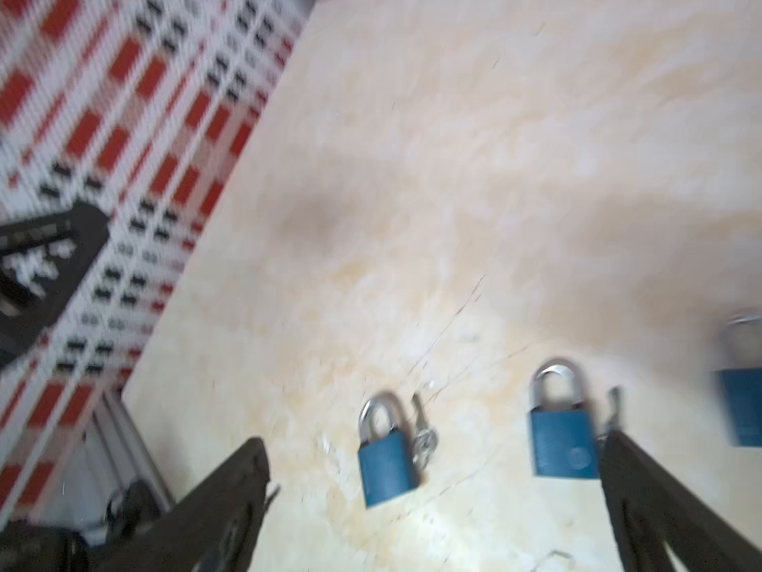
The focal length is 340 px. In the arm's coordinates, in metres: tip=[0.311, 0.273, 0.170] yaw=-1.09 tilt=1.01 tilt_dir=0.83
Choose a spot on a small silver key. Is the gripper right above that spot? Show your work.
Small silver key: pixel (425, 437)
Where the gripper would land: (543, 449)
Offset right in the image ≈ -0.091 m
Offset up in the image ≈ 0.008 m
Image right, in the arm's axes = (cos(yaw), sin(yaw)) = (cos(-1.09), sin(-1.09)) = (0.462, -0.887)
Image up, in the arm's axes = (-sin(yaw), cos(yaw)) = (0.887, 0.462)
Move = offset right * image right + offset up * image up = -0.091 * (0.462, -0.887) + 0.008 * (0.887, 0.462) = (-0.035, 0.084) m
New position = tip + move = (0.311, 0.273) + (-0.035, 0.084) = (0.276, 0.357) m
Distance to move = sqrt((-0.035)^2 + 0.084^2) = 0.091 m
Lined up (within 0.02 m)? 0.091 >= 0.02, so no
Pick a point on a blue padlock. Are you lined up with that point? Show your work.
Blue padlock: pixel (388, 470)
Where the gripper would land: (543, 449)
Offset right in the image ≈ -0.113 m
Offset up in the image ≈ -0.013 m
Image right, in the arm's axes = (cos(yaw), sin(yaw)) = (cos(-1.09), sin(-1.09)) = (0.462, -0.887)
Image up, in the arm's axes = (-sin(yaw), cos(yaw)) = (0.887, 0.462)
Move = offset right * image right + offset up * image up = -0.113 * (0.462, -0.887) + (-0.013) * (0.887, 0.462) = (-0.064, 0.094) m
New position = tip + move = (0.311, 0.273) + (-0.064, 0.094) = (0.247, 0.367) m
Distance to move = sqrt((-0.064)^2 + 0.094^2) = 0.114 m
Lined up (within 0.02 m)? 0.114 >= 0.02, so no
